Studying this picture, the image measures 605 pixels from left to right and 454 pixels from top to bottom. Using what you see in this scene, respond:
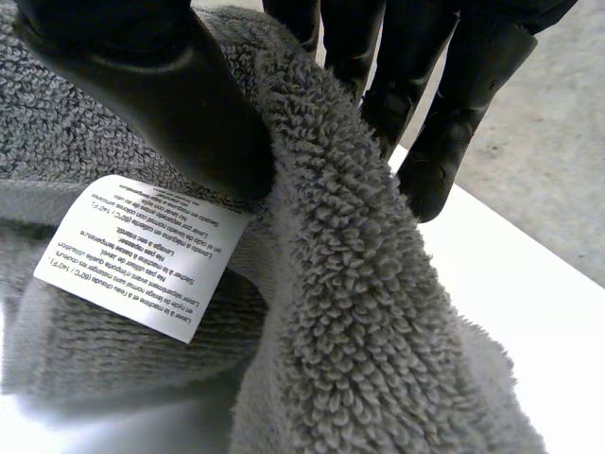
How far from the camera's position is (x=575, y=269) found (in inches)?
20.84

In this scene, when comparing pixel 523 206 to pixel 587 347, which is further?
pixel 523 206

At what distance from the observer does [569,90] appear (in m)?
0.49

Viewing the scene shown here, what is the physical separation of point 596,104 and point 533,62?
0.320 ft

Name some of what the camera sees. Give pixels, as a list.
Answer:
- white care tag (143, 250)

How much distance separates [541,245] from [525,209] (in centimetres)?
5.8

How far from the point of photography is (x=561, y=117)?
1.660 ft

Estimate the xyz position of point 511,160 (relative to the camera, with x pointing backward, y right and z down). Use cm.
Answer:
(-55.1, 31.7, -9.5)

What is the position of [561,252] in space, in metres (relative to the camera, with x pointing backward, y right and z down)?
(-0.535, 0.381, 0.041)

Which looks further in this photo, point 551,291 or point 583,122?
point 583,122

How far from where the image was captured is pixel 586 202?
1.665 feet

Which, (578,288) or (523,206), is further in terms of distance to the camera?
(523,206)

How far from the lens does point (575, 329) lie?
1.133ft

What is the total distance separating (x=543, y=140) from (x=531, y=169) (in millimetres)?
43

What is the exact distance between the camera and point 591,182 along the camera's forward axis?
1.642 ft

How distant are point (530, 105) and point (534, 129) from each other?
0.111 feet

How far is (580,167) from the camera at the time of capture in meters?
0.50

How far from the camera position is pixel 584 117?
491 mm
